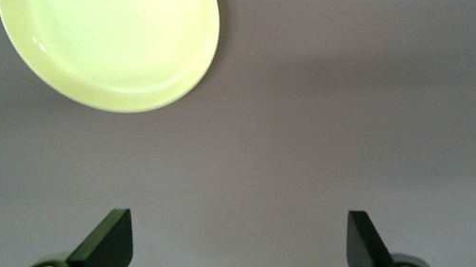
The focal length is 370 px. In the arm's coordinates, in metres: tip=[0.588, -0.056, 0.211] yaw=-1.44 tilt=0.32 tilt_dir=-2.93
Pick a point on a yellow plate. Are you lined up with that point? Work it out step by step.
Yellow plate: pixel (107, 2)
Spot straight below the gripper: (248, 58)
Error right in the image ≈ -0.123 m
Error up in the image ≈ 0.055 m
Image right, in the arm's axes = (cos(yaw), sin(yaw)) = (cos(-1.44), sin(-1.44)) = (0.130, -0.991)
Image up, in the arm's axes = (-sin(yaw), cos(yaw)) = (0.991, 0.130)
Move = error right * image right + error up * image up = -0.123 * (0.130, -0.991) + 0.055 * (0.991, 0.130) = (0.039, 0.129) m
Target = tip + move = (0.588, -0.056) + (0.039, 0.129) = (0.627, 0.073) m
Length of the move = sqrt(0.039^2 + 0.129^2) = 0.135 m
Lined up (within 0.02 m)? 0.135 >= 0.02, so no
